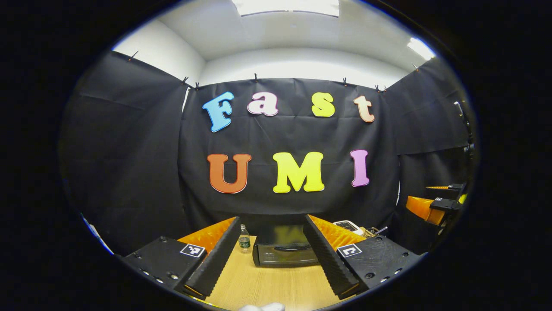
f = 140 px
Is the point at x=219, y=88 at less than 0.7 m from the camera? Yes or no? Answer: No
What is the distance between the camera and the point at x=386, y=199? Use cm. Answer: Somewhere near 75.4 cm.
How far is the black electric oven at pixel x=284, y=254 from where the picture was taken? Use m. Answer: The black electric oven at pixel x=284, y=254 sits about 0.397 m away.
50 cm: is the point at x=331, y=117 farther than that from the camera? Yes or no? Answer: Yes
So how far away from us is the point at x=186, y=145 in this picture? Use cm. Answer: I'd estimate 81.9 cm.
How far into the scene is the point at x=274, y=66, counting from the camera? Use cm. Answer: Depth: 99.3 cm.
